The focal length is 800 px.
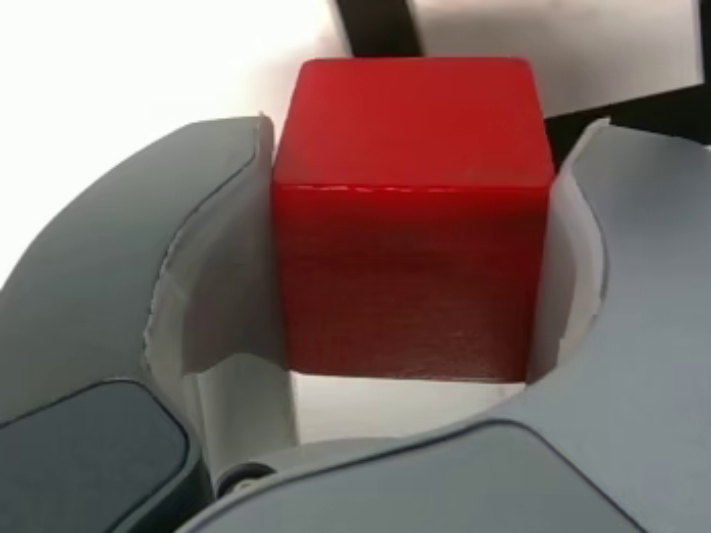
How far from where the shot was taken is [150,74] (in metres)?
0.20

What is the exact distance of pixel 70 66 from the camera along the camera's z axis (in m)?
0.20

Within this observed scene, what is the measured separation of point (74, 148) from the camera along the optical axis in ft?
0.71

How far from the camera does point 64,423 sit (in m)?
0.07

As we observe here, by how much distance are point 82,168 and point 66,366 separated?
15.6cm

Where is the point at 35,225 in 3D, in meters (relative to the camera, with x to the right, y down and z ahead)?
(-0.097, -0.012, 0.234)

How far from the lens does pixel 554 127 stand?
0.674 ft

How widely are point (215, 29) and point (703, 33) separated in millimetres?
115

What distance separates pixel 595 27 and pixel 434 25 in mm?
37

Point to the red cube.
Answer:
[411, 217]

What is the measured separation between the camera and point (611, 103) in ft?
0.66

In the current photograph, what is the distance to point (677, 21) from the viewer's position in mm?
187

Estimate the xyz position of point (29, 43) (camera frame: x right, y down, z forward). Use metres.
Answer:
(-0.085, -0.058, 0.196)

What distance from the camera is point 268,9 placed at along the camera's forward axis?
0.618 feet
